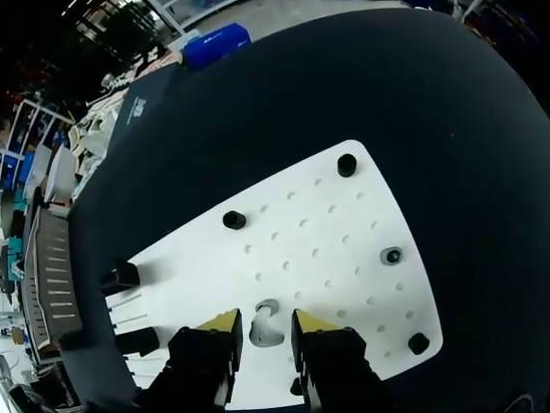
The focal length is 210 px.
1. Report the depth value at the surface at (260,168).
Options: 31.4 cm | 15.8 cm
15.8 cm
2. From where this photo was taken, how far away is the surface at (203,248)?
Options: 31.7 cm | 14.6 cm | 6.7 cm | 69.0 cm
14.6 cm
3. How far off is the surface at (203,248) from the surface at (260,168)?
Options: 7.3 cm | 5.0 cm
7.3 cm
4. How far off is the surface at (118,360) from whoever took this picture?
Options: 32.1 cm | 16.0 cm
16.0 cm
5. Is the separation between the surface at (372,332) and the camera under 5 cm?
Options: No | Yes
No
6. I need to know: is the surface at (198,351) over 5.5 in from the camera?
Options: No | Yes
No
